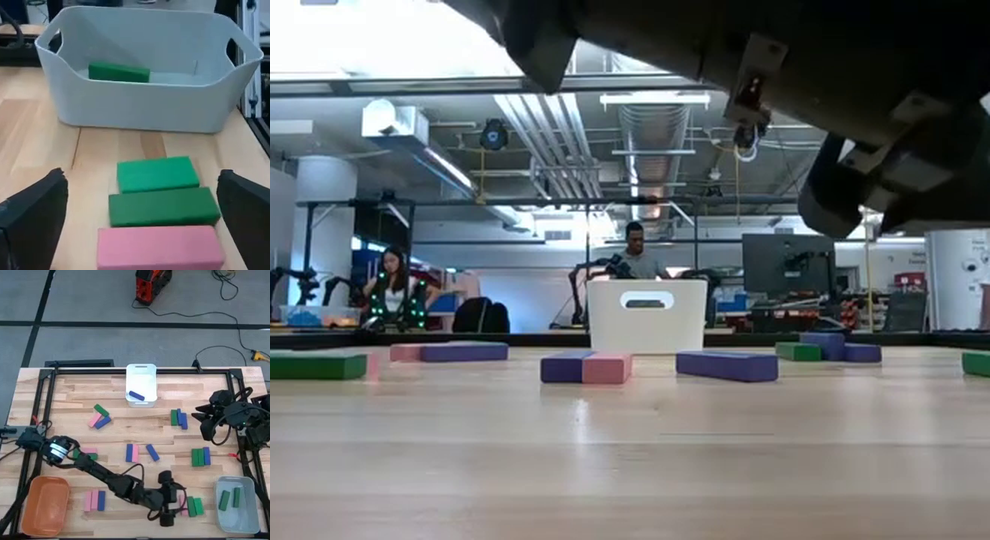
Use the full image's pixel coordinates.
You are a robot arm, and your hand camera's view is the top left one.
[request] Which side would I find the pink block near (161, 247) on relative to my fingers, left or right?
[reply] That's right.
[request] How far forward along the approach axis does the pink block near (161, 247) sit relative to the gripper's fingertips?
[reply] 1.9 centimetres forward.
